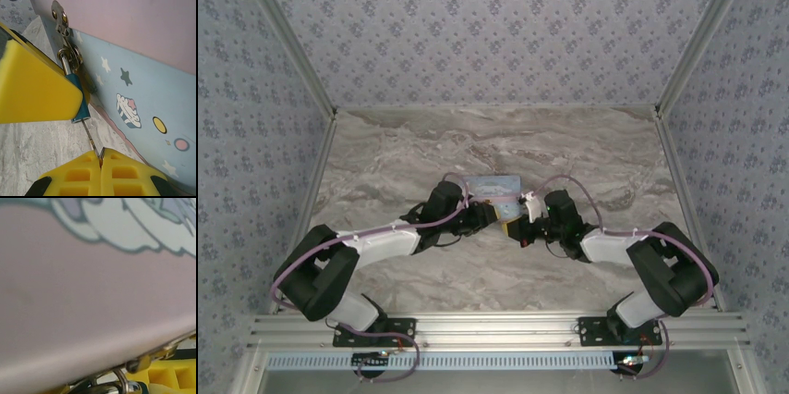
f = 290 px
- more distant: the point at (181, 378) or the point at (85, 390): The point at (181, 378)
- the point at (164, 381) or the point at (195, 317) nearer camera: The point at (195, 317)
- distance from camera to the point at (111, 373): 7.4 centimeters
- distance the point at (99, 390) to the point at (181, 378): 7.3 centimeters
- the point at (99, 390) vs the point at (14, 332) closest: The point at (14, 332)
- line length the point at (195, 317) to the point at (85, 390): 3.4 centimeters
